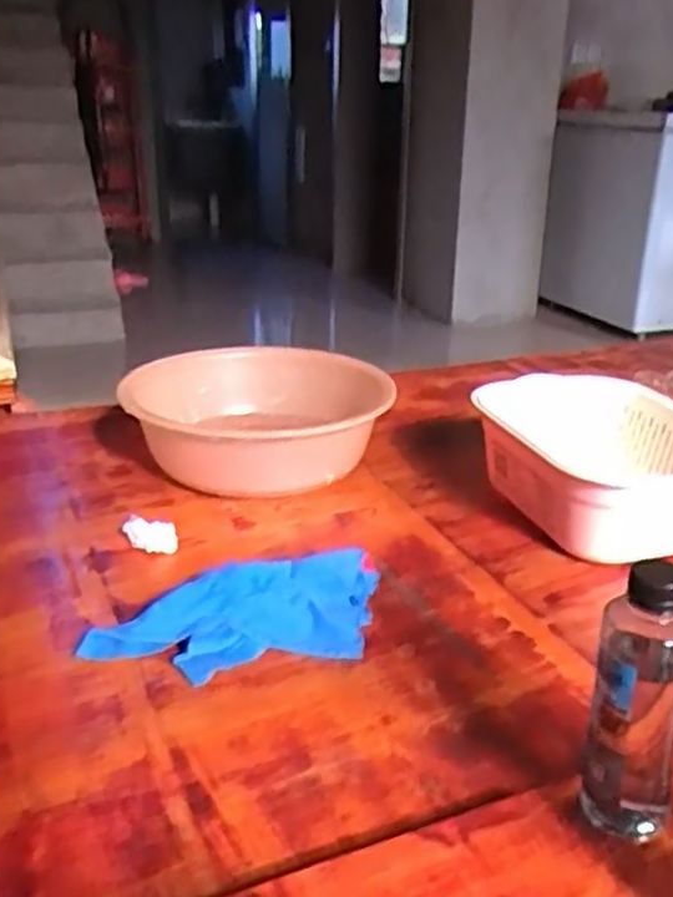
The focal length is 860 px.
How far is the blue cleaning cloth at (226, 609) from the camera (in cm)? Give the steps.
Edge pixels: (76, 647), (370, 598)
Physical size ≈ 25.8 cm
Apparent size = √((370 − 76)² + (647 − 598)²) = 298 px
Depth = focal length × physical size / apparent size = 860 × 25.8 / 298 = 74.5 cm
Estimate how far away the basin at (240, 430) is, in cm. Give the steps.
Edge pixels: (117, 399), (396, 399)
Physical size ≈ 35.3 cm
Apparent size = 396 − 117 = 279 px
Depth = focal length × physical size / apparent size = 860 × 35.3 / 279 = 108.8 cm
